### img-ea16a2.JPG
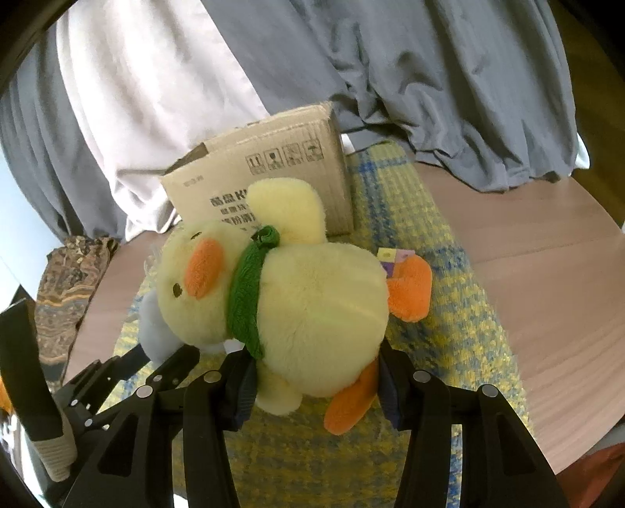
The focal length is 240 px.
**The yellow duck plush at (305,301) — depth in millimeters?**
It's about 81 millimeters away.

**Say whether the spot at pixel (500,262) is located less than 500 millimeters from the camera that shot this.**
Yep

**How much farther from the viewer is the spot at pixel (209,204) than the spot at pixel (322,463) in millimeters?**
About 142 millimeters.

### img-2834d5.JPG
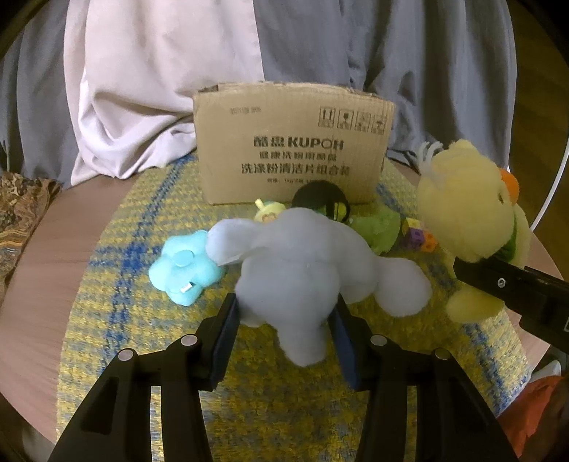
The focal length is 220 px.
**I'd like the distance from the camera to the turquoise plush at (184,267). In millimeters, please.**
Around 183 millimeters.

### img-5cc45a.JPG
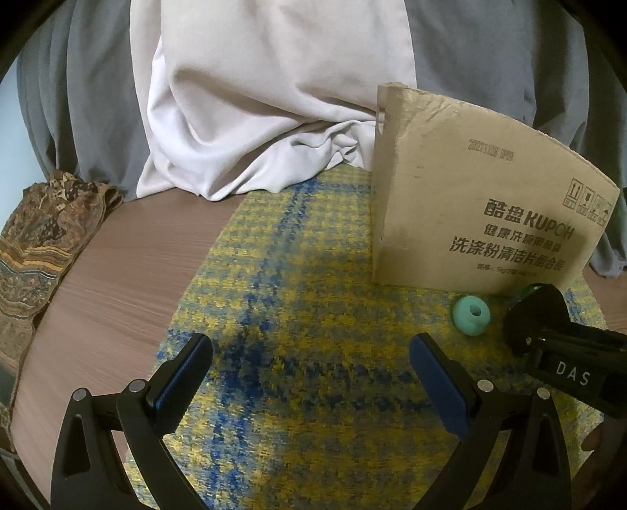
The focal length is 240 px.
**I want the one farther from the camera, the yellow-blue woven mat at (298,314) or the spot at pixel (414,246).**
That's the yellow-blue woven mat at (298,314).

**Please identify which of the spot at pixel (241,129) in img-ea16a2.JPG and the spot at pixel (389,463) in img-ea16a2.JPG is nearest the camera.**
Looks like the spot at pixel (389,463) in img-ea16a2.JPG.

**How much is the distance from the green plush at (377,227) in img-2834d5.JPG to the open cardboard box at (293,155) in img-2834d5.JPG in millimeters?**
Roughly 123 millimeters.

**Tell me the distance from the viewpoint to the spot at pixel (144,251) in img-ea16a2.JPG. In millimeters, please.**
Depth: 475 millimeters.

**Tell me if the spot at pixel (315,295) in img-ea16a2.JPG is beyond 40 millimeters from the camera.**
Yep

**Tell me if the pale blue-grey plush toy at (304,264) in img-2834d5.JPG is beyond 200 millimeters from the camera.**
Nope

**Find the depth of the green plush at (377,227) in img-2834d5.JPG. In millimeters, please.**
Close to 215 millimeters.

